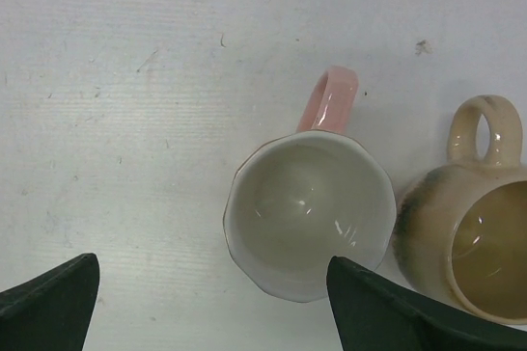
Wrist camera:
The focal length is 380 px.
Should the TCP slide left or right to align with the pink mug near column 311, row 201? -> Right, I think.
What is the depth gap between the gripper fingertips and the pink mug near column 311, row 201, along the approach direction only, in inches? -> About 4.5in.
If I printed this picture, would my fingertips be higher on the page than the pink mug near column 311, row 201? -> No.
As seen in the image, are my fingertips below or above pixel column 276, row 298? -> In the image, the fingertips are above pixel column 276, row 298.
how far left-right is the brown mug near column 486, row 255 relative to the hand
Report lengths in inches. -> That's 7.9in to the right.
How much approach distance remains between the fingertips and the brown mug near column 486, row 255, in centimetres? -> About 7.5cm, forward only.
